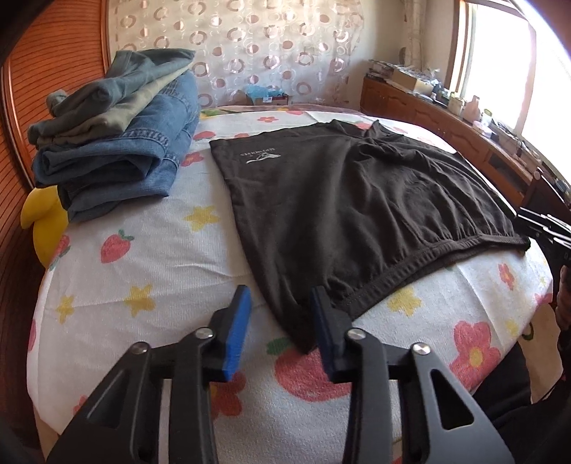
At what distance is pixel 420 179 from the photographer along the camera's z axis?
0.740ft

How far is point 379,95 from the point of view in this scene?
5.125ft

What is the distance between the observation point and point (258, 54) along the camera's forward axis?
1398 millimetres

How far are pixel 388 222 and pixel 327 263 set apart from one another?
7.1 centimetres

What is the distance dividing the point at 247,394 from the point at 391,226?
15.6 centimetres

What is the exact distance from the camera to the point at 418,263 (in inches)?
5.47

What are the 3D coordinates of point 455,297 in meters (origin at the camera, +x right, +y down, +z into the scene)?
(0.136, 0.044, 0.127)

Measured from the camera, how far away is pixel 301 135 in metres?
0.28

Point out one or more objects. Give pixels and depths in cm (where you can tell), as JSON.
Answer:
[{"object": "flower-print bed sheet", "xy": [150, 257], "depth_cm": 14.1}, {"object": "yellow plush toy", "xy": [43, 217]}]

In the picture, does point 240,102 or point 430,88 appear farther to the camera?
point 240,102

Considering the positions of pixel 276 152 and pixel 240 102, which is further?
pixel 240 102

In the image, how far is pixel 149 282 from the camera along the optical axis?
128 millimetres

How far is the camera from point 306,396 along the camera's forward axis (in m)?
0.09

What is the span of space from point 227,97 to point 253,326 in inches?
81.33

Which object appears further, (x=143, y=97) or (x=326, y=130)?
(x=326, y=130)

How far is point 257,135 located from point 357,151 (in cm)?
13.4

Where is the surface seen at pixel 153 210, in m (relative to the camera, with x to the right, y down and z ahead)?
(-0.113, -0.027, 0.174)

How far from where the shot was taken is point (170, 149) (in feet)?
0.64
